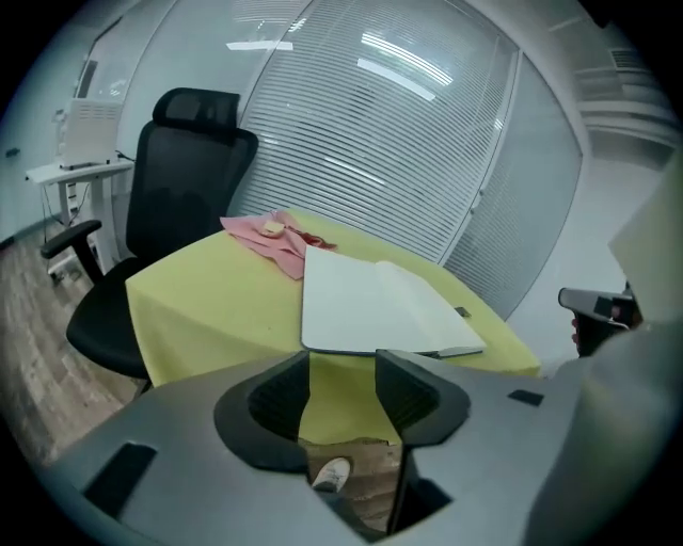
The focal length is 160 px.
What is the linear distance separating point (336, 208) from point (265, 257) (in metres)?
0.476

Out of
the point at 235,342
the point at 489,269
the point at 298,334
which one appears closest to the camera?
the point at 235,342

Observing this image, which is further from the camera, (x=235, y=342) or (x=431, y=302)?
(x=431, y=302)

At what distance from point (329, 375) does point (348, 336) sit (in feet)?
0.130

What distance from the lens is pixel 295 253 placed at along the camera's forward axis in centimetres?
23.5

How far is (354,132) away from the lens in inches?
19.16

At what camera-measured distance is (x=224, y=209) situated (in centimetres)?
49.4

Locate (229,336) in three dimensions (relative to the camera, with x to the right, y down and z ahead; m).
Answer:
(-0.084, 0.048, 0.101)

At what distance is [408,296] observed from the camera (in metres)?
0.241

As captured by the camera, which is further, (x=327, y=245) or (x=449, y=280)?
(x=449, y=280)

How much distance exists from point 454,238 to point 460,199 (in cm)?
18.5

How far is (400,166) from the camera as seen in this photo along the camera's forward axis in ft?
1.796

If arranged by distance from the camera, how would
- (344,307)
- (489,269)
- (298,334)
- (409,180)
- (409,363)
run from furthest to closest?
(489,269), (409,180), (344,307), (298,334), (409,363)

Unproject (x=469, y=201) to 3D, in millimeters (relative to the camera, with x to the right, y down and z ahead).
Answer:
(593, -334, 604)

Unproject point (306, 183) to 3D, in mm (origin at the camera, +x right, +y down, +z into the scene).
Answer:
(-138, -341, 569)

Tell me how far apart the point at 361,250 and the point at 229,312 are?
1.099ft

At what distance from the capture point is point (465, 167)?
21.13 inches

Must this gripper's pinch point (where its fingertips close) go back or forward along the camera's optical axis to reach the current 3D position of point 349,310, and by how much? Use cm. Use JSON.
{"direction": "forward", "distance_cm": 5.8}

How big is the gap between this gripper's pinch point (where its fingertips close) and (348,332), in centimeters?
3.3

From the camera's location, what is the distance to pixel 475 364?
16.9cm

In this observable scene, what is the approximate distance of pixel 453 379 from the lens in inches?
1.92

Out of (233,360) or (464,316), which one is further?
(464,316)

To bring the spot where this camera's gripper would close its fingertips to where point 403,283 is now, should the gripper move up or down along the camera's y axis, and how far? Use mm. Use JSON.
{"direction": "up", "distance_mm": 33}

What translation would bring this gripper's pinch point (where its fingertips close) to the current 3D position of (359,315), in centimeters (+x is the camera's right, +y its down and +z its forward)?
(1.0, -0.8, 5.7)

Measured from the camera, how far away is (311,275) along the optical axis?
197mm

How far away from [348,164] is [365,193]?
0.129m

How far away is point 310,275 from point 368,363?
119 millimetres
